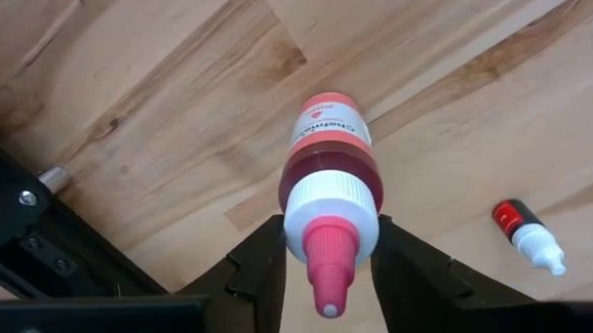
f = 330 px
Question: Can you tell how far point (425, 313) is from the camera?
Answer: 68 mm

Question: Can you tell how far point (218, 283) is from the camera?
Answer: 63 mm

Question: How far away does point (557, 294) sit from the point where this was shot?
Answer: 219 mm

Question: Point (404, 11) is how far from the camera?
Answer: 149 mm

Question: need distance point (304, 167) to point (218, 283)
Answer: 46 mm

Question: How much distance separates the camera from point (304, 167)?
Answer: 100 mm

Question: If I'm looking through this camera, how far away is point (558, 227)?
Answer: 194 mm

